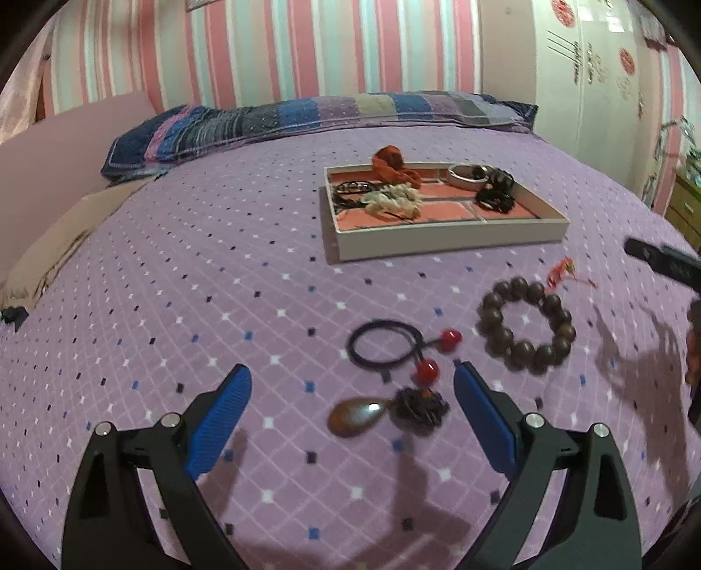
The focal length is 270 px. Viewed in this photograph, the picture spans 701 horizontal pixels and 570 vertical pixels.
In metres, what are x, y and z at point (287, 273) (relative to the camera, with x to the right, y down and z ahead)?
(-0.066, -0.015, 0.272)

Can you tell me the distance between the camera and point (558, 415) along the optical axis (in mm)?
131

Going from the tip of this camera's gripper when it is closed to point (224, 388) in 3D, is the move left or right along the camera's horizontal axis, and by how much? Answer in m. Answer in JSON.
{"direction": "left", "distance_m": 0.048}

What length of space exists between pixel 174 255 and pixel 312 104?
94.4 centimetres

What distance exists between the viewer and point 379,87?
4.443 ft

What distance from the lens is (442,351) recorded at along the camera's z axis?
187 millimetres

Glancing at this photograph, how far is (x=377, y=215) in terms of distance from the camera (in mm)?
353

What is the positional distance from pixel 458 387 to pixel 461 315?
11.7cm

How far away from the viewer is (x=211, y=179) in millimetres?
602

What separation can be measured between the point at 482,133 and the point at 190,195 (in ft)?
3.504

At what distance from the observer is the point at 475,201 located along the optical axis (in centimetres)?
38.8

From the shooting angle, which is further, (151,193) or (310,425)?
(151,193)

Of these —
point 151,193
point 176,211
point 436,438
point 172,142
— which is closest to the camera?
point 436,438

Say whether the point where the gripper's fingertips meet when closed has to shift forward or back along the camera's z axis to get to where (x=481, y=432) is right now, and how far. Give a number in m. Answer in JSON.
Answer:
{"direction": "back", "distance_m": 0.051}

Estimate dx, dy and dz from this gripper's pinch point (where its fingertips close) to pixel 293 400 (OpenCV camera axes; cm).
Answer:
(-3.8, 4.1, 3.7)

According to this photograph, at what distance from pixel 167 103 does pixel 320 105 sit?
4.028ft

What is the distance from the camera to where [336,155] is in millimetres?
610

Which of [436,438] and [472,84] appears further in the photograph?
[472,84]

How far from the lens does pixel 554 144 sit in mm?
1050

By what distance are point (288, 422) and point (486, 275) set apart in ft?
0.735

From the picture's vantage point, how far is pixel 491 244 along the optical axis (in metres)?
0.286

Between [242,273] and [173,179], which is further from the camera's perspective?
[173,179]

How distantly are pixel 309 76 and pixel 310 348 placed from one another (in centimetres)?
172.0

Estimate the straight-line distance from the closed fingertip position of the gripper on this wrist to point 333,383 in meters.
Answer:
0.057

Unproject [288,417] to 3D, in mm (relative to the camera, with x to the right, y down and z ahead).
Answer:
(-41, 84, 158)

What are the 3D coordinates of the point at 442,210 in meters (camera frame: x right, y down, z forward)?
(0.131, -0.111, 0.362)

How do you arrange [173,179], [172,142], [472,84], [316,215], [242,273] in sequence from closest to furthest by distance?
[242,273]
[316,215]
[173,179]
[172,142]
[472,84]
